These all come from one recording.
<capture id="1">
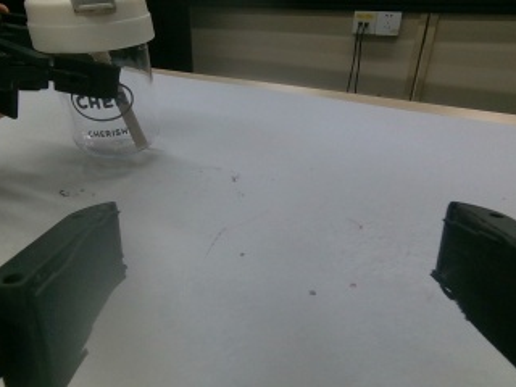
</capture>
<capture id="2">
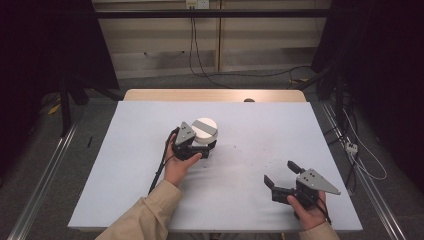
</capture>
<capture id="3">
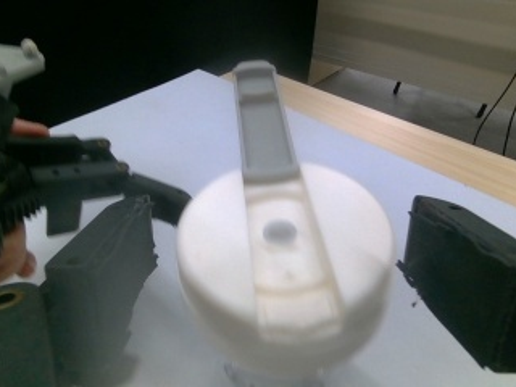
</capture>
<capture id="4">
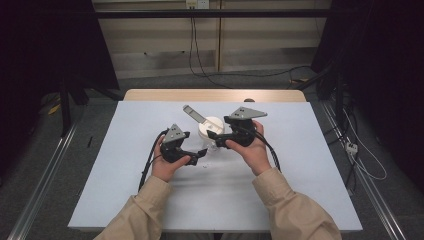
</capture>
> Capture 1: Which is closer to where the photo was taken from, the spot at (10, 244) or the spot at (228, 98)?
The spot at (10, 244)
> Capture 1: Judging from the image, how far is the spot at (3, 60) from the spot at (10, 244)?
10.8 centimetres
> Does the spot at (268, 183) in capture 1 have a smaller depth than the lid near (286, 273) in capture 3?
No
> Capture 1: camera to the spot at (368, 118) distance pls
37.7 centimetres
